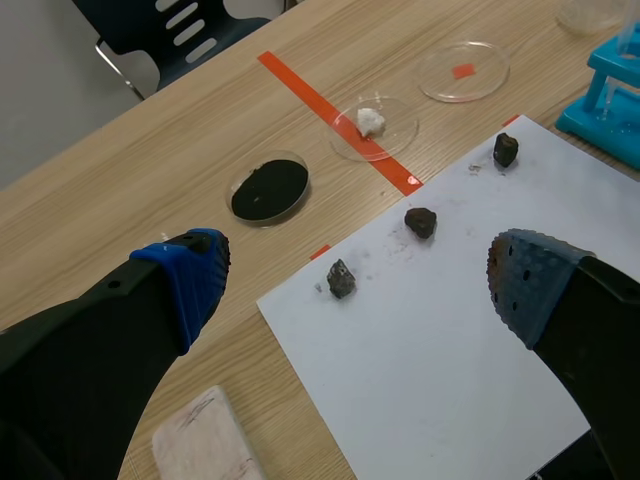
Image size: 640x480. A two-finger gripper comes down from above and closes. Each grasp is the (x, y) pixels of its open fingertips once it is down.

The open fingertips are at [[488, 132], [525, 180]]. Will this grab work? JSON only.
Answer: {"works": true}

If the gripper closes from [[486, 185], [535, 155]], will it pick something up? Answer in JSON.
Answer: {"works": false, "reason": "slips"}

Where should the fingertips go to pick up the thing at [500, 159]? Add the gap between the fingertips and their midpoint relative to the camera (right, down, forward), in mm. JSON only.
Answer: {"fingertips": [[480, 153], [530, 157]], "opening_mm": 40, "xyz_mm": [159, -81, 342]}

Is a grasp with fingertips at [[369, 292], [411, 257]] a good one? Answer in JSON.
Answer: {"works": false, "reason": "misses"}

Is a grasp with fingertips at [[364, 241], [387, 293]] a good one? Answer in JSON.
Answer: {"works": false, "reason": "misses"}

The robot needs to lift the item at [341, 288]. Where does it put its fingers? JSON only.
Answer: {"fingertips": [[318, 295], [364, 271]]}

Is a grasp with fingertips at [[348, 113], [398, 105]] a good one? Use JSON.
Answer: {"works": false, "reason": "slips"}

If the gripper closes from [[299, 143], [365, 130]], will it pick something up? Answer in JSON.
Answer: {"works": false, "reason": "finger_hits_object"}

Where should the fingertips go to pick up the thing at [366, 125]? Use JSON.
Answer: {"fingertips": [[349, 130], [394, 119]]}

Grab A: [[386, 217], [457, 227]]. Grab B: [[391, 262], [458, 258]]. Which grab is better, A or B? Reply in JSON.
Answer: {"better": "A", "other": "misses"}

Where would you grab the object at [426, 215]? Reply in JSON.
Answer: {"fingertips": [[408, 240], [433, 208]]}

